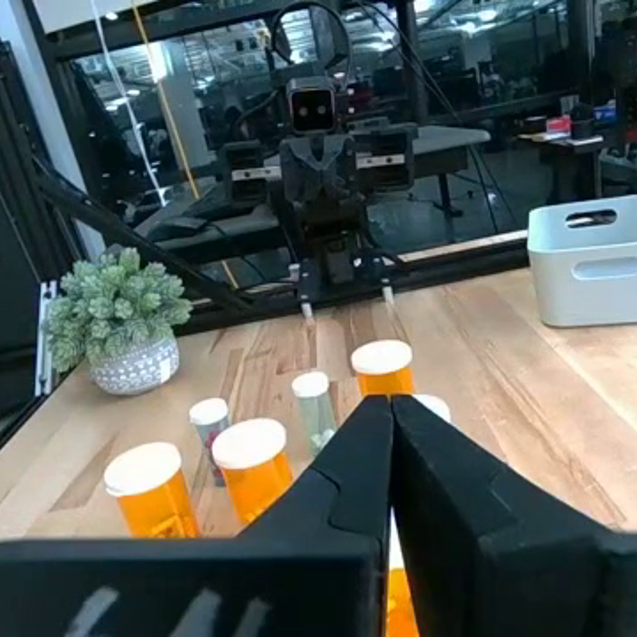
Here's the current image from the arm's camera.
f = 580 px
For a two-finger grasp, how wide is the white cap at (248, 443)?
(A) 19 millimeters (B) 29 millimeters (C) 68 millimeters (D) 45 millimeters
D
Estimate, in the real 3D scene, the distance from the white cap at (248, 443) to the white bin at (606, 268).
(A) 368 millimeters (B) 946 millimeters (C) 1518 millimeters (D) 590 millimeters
A
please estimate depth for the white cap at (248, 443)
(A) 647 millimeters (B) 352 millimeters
B
